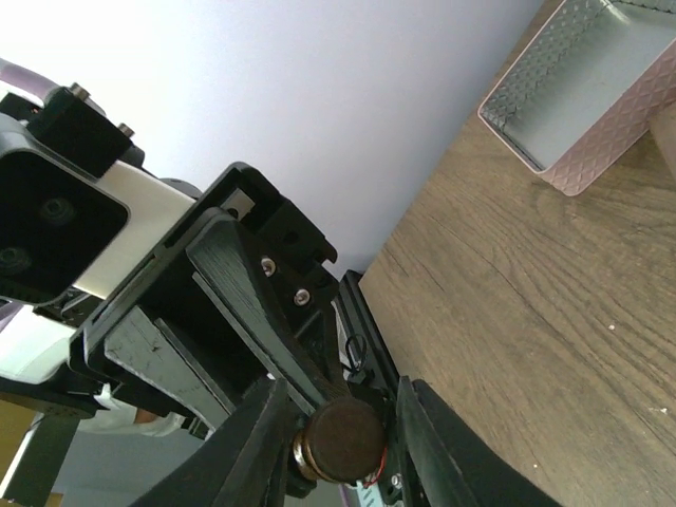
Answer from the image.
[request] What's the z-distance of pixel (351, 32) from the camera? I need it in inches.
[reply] 23.3 in or so.
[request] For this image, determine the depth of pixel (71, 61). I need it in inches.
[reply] It's about 21.2 in away.
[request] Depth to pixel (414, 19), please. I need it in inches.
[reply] 23.6 in.
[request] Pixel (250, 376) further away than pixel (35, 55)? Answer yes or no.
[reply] no
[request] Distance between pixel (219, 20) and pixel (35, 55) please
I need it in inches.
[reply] About 9.4 in apart.
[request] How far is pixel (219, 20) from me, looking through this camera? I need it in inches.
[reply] Close to 21.7 in.
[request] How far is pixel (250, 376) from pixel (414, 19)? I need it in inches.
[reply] Looks like 24.0 in.
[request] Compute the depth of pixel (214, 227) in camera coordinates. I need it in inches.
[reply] I'd say 5.5 in.
